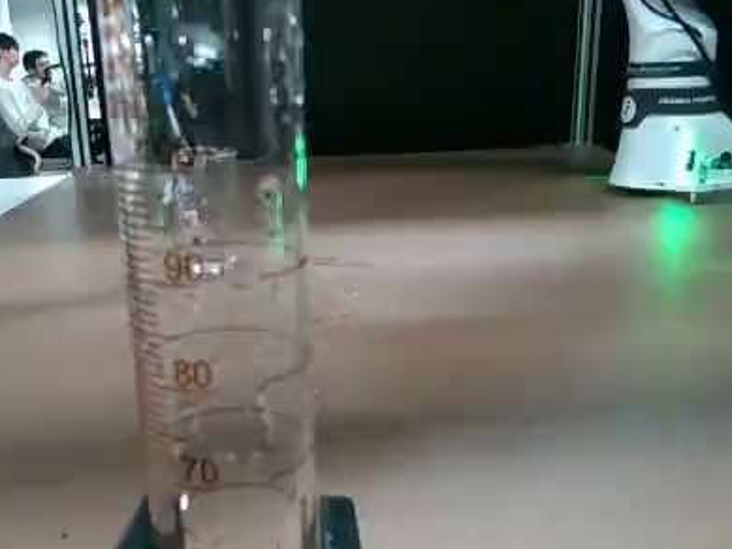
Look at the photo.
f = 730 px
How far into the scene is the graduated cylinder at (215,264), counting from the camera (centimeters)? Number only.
10.7
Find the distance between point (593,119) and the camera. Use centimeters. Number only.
177.1
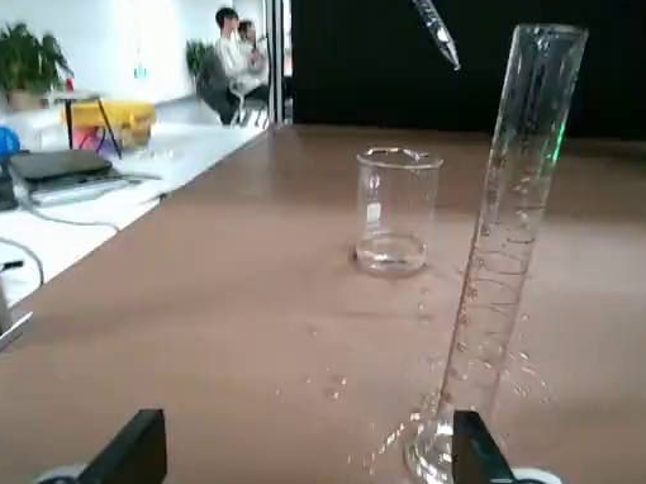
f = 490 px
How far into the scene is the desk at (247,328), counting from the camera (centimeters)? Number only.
43.0
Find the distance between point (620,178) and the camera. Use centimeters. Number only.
95.6
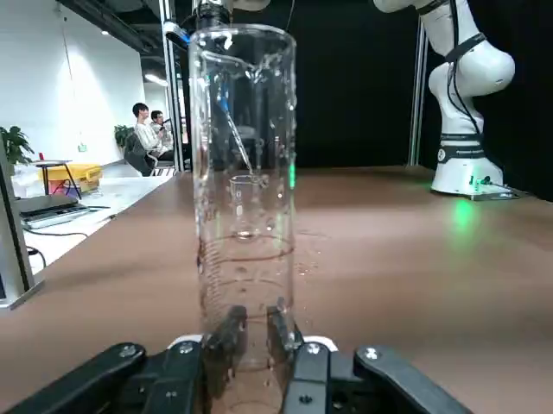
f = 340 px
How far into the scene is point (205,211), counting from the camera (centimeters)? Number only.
11.2
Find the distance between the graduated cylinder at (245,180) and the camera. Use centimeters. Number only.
10.9
